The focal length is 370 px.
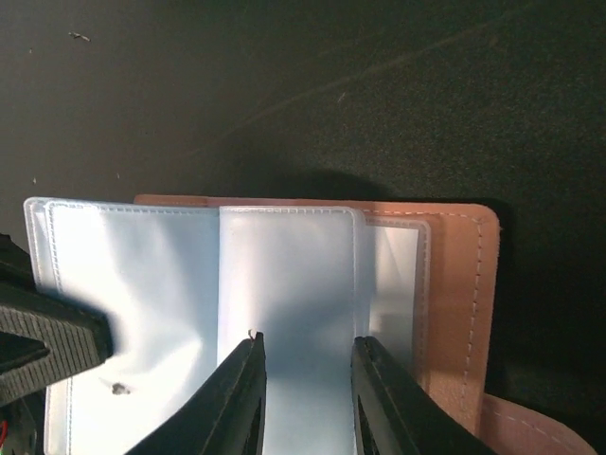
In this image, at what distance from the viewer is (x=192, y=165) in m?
0.16

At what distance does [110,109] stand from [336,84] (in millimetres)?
159

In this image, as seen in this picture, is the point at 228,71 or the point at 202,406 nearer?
the point at 202,406

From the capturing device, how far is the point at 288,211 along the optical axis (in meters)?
0.10

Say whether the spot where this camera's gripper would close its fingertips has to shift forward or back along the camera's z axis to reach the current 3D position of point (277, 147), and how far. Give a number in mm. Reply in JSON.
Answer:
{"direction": "forward", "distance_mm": 31}

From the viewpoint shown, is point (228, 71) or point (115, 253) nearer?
point (115, 253)

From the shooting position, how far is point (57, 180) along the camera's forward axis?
0.27 meters

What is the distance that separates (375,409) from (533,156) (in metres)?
0.06

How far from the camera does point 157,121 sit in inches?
6.98

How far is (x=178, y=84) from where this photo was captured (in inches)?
6.54

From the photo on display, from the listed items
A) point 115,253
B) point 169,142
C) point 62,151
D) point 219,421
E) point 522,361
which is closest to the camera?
point 219,421

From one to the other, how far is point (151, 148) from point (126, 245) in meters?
0.09

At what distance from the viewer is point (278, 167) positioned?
12.6 centimetres

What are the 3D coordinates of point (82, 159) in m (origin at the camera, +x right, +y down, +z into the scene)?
(-0.140, -0.045, 0.238)

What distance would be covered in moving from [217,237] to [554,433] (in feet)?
0.31

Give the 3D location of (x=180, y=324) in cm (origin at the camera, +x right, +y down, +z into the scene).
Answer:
(-3.6, 2.9, 11.3)

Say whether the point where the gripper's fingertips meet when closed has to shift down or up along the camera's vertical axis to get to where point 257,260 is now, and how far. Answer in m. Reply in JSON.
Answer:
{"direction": "up", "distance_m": 0.025}

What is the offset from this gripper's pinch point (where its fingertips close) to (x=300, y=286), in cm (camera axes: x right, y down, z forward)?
(-0.2, -1.8, 0.2)

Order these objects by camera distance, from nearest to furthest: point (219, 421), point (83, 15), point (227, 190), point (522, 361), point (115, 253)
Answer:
point (219, 421) → point (522, 361) → point (115, 253) → point (227, 190) → point (83, 15)

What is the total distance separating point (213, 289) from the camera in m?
0.11

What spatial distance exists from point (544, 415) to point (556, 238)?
0.121ft

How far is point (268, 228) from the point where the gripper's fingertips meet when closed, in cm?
3.6

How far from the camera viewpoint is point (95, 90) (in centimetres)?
22.7

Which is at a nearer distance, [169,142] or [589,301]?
[589,301]

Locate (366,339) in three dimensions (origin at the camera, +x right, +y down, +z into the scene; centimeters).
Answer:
(1.6, 2.7, 8.8)

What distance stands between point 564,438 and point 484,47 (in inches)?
3.33

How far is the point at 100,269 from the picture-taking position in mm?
108
